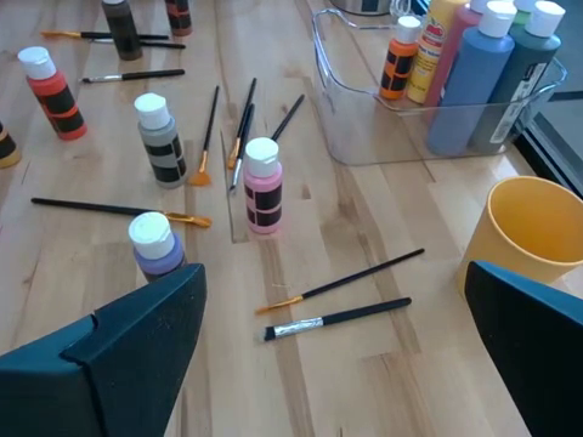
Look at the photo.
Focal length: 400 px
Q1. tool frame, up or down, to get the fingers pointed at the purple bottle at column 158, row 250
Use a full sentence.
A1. For pointing at the purple bottle at column 158, row 250, the required vertical shift in the end effector's frame is down.

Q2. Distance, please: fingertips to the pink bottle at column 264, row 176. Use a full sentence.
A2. Distance from the claw tips to the pink bottle at column 264, row 176 is estimated at 229 millimeters.

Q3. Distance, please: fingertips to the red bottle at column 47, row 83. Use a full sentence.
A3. Distance from the claw tips to the red bottle at column 47, row 83 is estimated at 429 millimeters.

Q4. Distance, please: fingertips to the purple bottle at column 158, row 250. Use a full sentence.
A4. Distance from the claw tips to the purple bottle at column 158, row 250 is estimated at 195 millimeters.

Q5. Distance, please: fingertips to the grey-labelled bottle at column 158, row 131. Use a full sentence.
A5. Distance from the claw tips to the grey-labelled bottle at column 158, row 131 is estimated at 307 millimeters.

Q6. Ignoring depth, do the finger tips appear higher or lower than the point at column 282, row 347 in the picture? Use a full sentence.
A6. The finger tips are higher in the picture.

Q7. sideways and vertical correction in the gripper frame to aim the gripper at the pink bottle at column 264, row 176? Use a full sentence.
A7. In the gripper's own frame, pointing the fingers straight at the pink bottle at column 264, row 176 calls for a shift of 48 millimeters to the left and 29 millimeters down.

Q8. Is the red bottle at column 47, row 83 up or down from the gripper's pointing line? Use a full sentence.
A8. In the gripper's own frame, pointing straight at the red bottle at column 47, row 83 requires the gripper to move up.

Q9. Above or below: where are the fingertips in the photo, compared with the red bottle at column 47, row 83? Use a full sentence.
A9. In the photo, the fingertips are below the red bottle at column 47, row 83.

